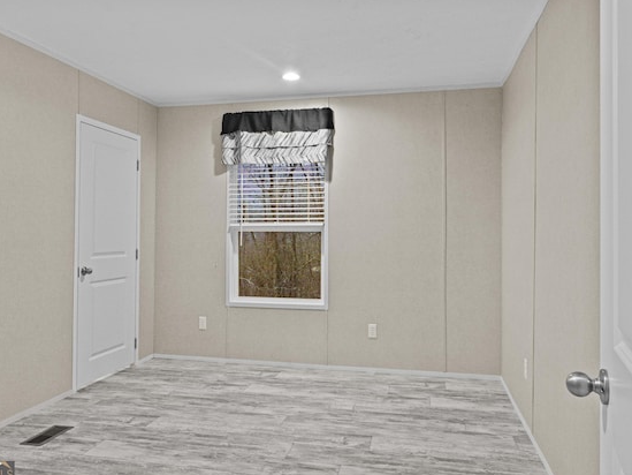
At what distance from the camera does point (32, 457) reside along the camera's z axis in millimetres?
2746

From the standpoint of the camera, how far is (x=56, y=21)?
3.10 metres

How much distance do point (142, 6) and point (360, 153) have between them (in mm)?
2279

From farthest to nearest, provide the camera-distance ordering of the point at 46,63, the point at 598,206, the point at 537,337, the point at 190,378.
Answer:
the point at 190,378 > the point at 46,63 > the point at 537,337 > the point at 598,206

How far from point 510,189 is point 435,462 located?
6.91 feet

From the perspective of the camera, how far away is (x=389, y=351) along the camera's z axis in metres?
4.53

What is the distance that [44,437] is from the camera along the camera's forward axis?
3.02 metres

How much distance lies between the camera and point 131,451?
2852 mm

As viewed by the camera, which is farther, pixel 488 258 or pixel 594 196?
pixel 488 258

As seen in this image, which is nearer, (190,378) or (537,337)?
(537,337)

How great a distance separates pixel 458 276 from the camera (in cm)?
440

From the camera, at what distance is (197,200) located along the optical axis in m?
4.96

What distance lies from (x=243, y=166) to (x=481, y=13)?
258cm

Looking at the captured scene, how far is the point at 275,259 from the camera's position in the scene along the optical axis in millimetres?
4881

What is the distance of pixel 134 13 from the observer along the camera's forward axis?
2974 millimetres

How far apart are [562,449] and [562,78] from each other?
5.75 feet

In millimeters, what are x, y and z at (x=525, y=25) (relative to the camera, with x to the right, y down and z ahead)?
(1307, -1318, 3178)

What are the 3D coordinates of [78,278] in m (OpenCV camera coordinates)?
(-1.83, 0.32, 3.88)

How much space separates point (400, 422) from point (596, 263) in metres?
1.88

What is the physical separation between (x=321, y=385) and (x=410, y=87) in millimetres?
2651

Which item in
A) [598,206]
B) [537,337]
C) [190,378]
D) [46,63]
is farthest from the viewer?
[190,378]

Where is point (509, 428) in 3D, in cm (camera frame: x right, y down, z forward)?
(123, 121, 324)
